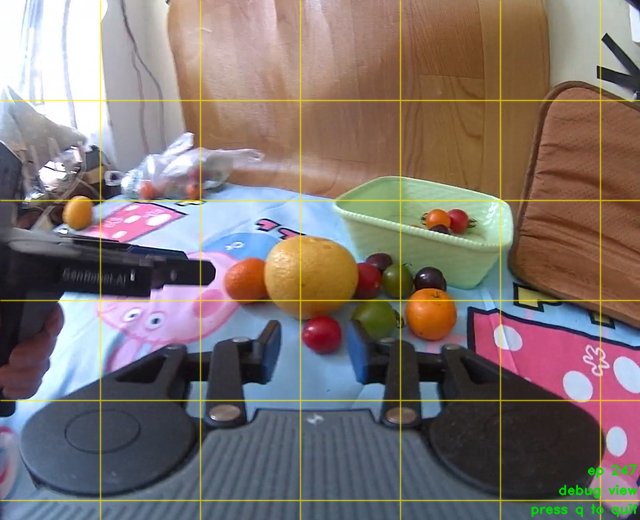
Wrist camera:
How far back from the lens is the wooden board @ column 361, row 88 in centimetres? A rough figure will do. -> ~38cm
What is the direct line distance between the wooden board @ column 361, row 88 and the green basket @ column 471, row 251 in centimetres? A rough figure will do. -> ~30cm
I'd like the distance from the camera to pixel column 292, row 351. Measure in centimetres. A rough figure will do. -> ~20cm
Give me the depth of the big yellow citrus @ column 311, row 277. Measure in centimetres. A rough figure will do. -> ~19cm
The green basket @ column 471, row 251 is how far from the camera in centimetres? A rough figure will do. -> ~21cm
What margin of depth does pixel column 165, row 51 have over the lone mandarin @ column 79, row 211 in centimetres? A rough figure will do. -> ~14cm
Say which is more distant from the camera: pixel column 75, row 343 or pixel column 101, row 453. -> pixel column 75, row 343
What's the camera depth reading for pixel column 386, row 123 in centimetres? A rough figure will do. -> ~39cm
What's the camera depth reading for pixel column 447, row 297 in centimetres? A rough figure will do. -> ~19cm
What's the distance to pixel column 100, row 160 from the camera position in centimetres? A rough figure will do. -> ~62cm
